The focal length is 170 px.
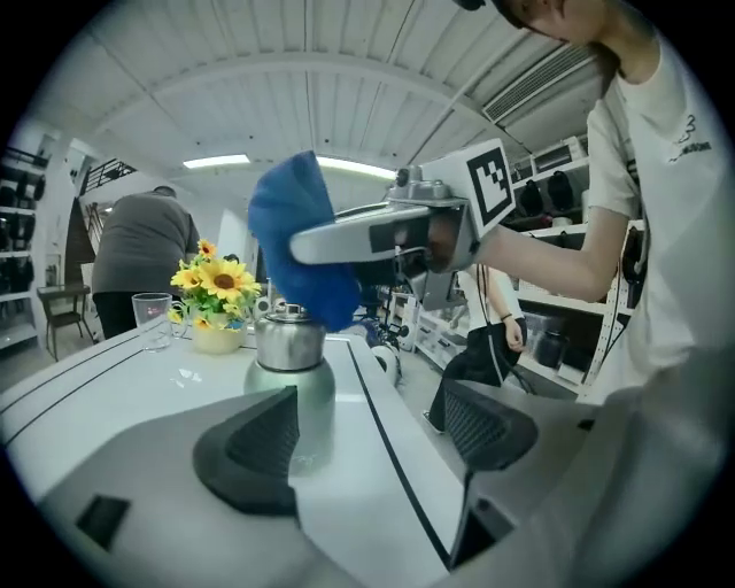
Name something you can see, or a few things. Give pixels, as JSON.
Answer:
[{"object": "drink container", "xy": [295, 380]}, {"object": "clear glass", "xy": [151, 318]}]

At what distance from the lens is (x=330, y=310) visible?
154 mm

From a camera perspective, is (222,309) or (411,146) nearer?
(222,309)

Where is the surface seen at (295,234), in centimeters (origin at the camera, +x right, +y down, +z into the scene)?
(-5.7, -4.8, 12.2)

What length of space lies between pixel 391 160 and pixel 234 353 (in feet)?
10.160

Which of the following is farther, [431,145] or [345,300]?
[431,145]

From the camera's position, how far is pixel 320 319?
154 millimetres

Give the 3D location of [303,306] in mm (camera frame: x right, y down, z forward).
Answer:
(-59, 8, 148)

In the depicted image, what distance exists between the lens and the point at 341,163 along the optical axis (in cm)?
199.7

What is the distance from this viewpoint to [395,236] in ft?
0.434

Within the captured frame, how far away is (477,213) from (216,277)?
0.363 metres

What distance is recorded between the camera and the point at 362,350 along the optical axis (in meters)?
0.415

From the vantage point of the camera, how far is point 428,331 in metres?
2.066

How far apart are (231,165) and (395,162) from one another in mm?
2934

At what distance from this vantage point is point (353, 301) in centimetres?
15.8

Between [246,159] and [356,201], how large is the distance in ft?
8.813

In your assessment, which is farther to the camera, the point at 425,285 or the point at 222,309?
the point at 222,309

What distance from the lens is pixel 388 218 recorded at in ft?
0.398
